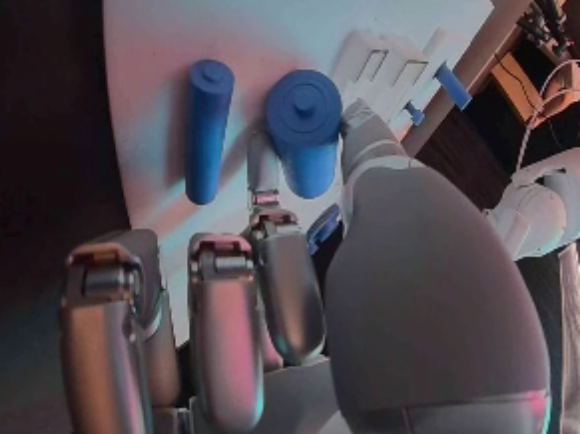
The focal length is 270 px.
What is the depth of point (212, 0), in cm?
6.6
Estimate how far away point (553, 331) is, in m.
1.730
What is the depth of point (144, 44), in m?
0.060
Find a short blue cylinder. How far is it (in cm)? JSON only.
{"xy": [212, 82], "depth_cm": 7.3}
